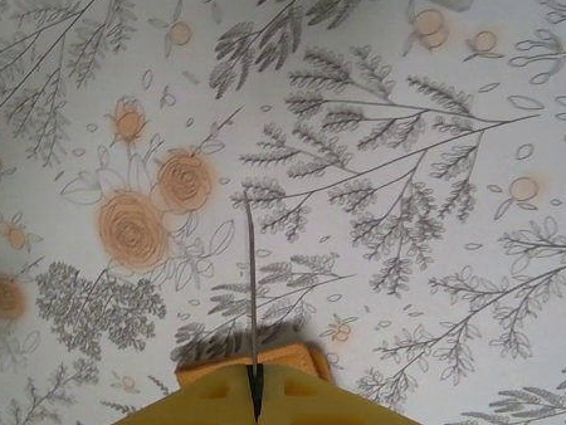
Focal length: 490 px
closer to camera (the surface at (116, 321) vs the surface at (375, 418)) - The surface at (375, 418).
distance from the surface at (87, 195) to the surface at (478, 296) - 18.6 cm.
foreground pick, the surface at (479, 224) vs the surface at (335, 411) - The surface at (335, 411).
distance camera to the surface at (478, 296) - 20.1 cm.
